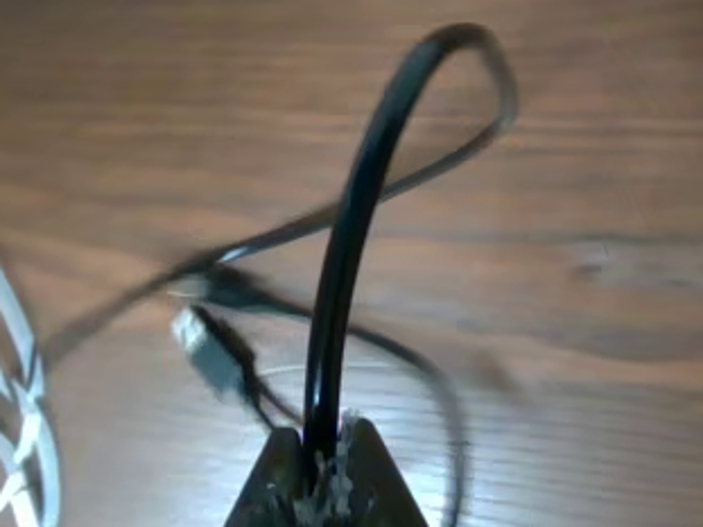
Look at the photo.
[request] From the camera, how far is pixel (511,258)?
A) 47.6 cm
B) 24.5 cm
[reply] B) 24.5 cm
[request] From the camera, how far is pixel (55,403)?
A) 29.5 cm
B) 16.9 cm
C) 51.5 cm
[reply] A) 29.5 cm
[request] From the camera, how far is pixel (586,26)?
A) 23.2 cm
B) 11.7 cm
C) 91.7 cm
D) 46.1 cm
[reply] A) 23.2 cm
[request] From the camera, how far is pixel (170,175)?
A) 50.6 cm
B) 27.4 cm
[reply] B) 27.4 cm
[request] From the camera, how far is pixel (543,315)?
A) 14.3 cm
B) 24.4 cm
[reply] B) 24.4 cm
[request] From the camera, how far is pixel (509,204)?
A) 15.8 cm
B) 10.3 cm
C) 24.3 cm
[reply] C) 24.3 cm
